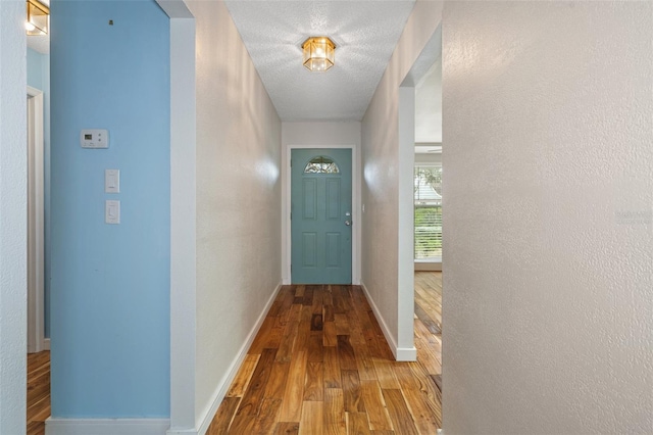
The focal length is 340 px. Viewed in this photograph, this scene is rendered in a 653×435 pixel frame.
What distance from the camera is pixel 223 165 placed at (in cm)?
202

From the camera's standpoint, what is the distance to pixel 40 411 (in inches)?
72.8

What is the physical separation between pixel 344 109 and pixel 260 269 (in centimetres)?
223

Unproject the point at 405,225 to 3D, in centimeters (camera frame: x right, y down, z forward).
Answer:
(58, 6, 249)

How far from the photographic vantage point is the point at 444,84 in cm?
158

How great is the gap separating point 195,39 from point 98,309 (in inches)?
53.6

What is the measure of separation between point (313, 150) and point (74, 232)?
362cm

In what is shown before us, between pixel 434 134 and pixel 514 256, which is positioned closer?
pixel 514 256

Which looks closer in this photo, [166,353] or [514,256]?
[514,256]

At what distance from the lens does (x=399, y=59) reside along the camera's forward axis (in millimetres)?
2445

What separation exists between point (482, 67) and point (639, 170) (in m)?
0.73

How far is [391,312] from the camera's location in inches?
108

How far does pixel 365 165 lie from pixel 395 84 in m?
1.79

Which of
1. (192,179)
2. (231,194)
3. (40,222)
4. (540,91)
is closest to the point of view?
(540,91)

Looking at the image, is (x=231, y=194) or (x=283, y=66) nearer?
(x=231, y=194)

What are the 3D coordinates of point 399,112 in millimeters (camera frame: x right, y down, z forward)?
(527, -756, 2463)

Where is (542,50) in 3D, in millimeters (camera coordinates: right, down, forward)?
(544, -420, 859)

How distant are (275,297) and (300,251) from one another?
93 cm

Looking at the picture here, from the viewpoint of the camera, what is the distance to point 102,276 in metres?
1.65

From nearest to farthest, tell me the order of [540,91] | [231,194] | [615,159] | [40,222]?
[615,159] → [540,91] → [231,194] → [40,222]

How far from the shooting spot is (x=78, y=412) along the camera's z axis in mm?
1651

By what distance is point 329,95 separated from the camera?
12.2 ft

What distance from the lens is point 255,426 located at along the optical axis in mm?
1723
